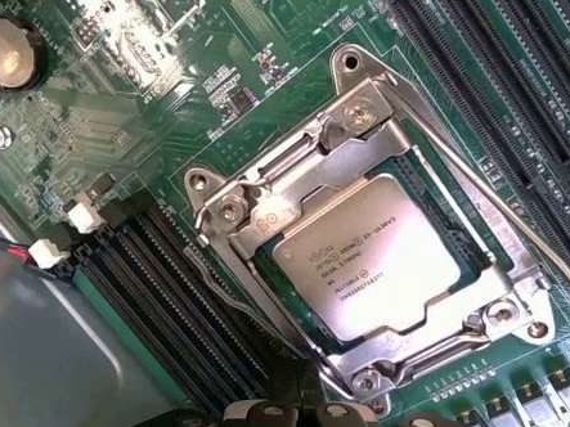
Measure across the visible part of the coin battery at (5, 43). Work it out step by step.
Real size ≈ 2.0 cm
Edge pixels: (5, 18), (5, 86)
Apparent size = 86 − 18 = 68 px
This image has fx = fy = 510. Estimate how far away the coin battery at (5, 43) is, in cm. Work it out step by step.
Depth = focal length × real size / apparent size = 510 × 2.0 / 68 = 15.0 cm
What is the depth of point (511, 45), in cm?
12.4
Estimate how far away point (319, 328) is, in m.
0.160
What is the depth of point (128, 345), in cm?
18.4
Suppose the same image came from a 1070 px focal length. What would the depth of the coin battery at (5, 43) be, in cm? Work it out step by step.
Depth = focal length × real size / apparent size = 1070 × 2.0 / 68 = 31.5 cm
